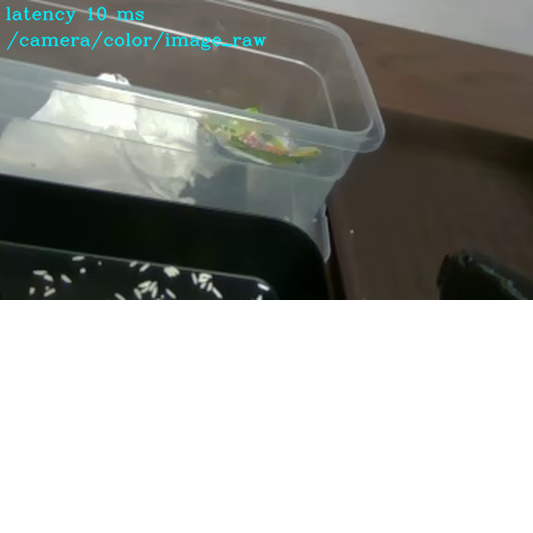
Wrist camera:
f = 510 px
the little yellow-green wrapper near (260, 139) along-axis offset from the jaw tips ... 5.5 inches
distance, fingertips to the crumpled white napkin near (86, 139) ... 6.7 inches
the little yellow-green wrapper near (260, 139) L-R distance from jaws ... right 0.8 inches
